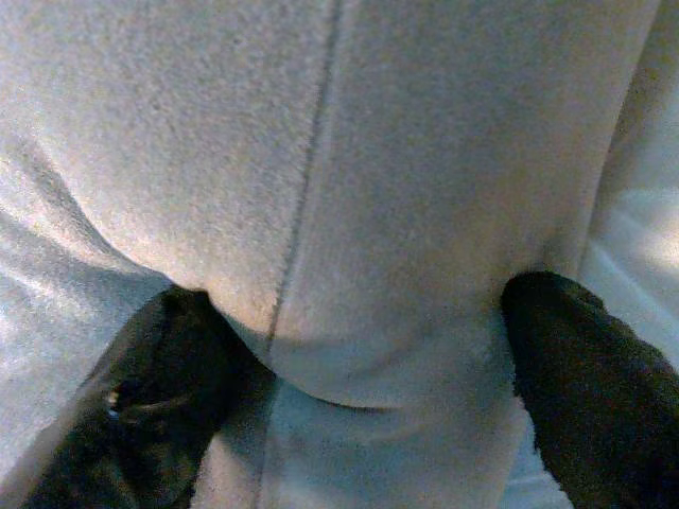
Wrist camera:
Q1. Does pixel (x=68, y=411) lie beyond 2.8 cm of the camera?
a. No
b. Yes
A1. b

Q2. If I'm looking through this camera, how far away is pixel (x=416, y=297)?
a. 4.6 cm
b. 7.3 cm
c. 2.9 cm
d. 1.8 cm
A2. b

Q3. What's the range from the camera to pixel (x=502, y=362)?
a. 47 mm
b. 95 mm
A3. b

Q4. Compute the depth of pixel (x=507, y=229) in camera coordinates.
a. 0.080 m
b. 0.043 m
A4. a

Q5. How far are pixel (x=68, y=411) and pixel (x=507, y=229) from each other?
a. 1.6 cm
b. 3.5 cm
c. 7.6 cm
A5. c

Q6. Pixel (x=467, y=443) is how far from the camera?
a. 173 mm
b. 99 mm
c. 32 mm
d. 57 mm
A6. b

